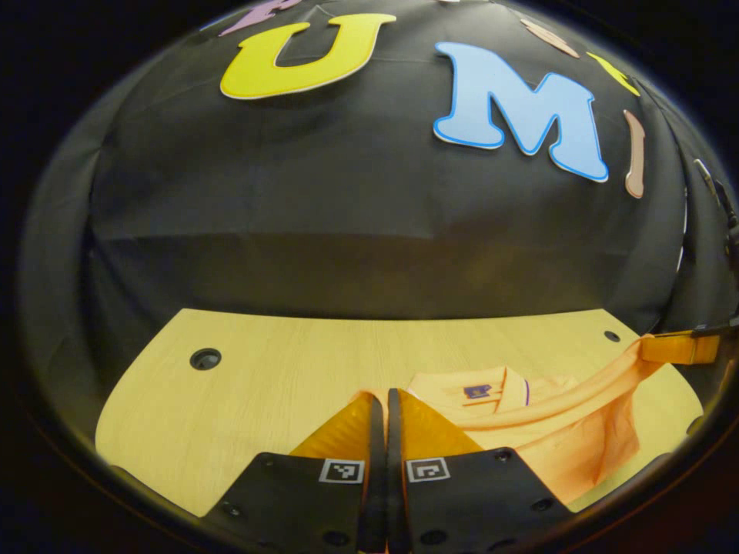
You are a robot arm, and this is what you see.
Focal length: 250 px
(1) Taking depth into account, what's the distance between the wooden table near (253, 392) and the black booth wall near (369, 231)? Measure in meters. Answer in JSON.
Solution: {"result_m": 0.329}
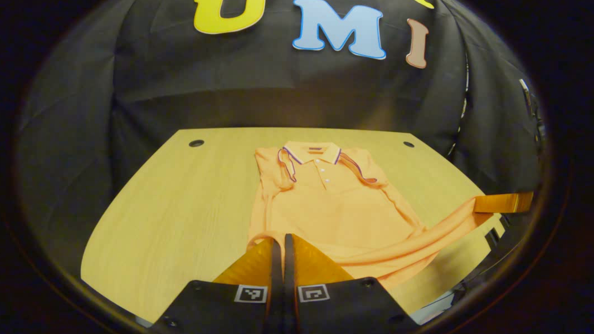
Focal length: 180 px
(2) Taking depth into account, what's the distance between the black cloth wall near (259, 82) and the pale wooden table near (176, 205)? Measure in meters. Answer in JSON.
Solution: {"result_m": 0.576}
